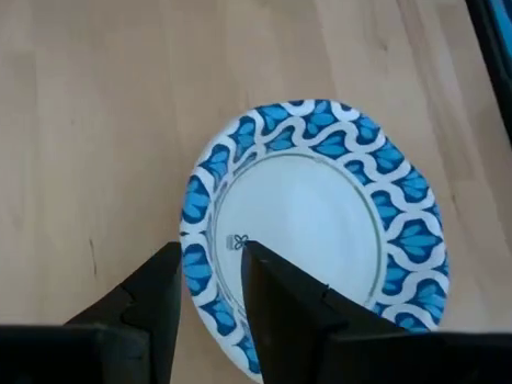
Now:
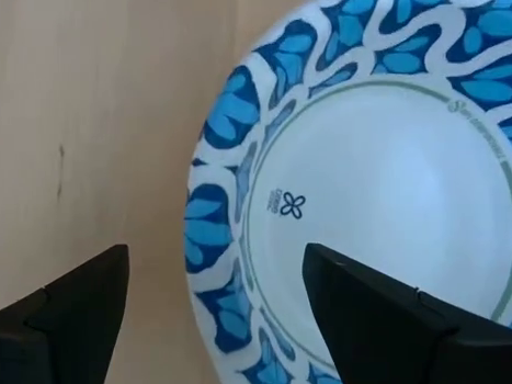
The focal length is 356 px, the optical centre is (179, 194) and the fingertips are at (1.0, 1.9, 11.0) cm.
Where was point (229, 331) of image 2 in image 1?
[223, 323]
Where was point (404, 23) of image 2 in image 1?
[273, 129]
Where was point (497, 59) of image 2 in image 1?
[328, 135]
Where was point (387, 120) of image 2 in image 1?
[283, 176]
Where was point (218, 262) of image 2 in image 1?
[208, 286]
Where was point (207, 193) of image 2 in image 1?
[193, 249]
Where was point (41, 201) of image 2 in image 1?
[85, 279]
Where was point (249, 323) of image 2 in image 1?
[233, 317]
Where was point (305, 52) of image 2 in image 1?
[225, 159]
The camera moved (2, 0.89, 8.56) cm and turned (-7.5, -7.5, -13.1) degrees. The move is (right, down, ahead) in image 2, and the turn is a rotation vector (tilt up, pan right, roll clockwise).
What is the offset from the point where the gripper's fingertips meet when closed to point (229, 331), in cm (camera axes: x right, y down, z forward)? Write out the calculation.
Match in image 1: (223, 323)
Lens distortion: small
Corrected for the turn = (223, 323) rotated by (7.5, 7.5, 13.1) degrees = (243, 286)
Parallax in y = 286 - 331 = -45 px
Pixels from centre = 286 - 194 = 92 px
Depth = (focal length × move down - pixels from centre × move ahead) / parallax = (356 × 0.89 - 92 × 8.56) / (-45) = (316.84 - 787.52) / (-45) = -470.68 / (-45) = 10.5 cm
Right of the camera = (x - centre x) × depth / focal length = (229 - 179) × 10.5 / 356 = 1.5 cm
Down from the camera = (y - centre y) × depth / focal length = (331 - 194) × 10.5 / 356 = 4.0 cm
Offset = (right, down, depth) - fingertips = (1.5, 4.0, 10.5) - (1.0, 1.9, 11.0) = (0.5, 2.1, -0.5) cm
Would closing now pinch that exact spot? no
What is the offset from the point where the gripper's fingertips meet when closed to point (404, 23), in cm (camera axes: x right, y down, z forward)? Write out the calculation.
Match in image 1: (273, 129)
Lens distortion: small
Corrected for the turn = (273, 129) rotated by (7.5, 7.5, 13.1) degrees = (347, 106)
Parallax in y = 106 - 23 = 83 px
Pixels from centre = 106 - 194 = -88 px
Depth = (focal length × move down - pixels from centre × move ahead) / parallax = (356 × 0.89 - (-88) × 8.56) / 83 = (316.84 - (-753.28)) / 83 = 1070.12 / 83 = 12.9 cm
Right of the camera = (x - centre x) × depth / focal length = (404 - 179) × 12.9 / 356 = 8.2 cm
Down from the camera = (y - centre y) × depth / focal length = (23 - 194) × 12.9 / 356 = -6.2 cm
Offset = (right, down, depth) - fingertips = (8.2, -6.2, 12.9) - (1.0, 1.9, 11.0) = (7.2, -8.1, 1.9) cm
Would closing now pinch that exact spot? no
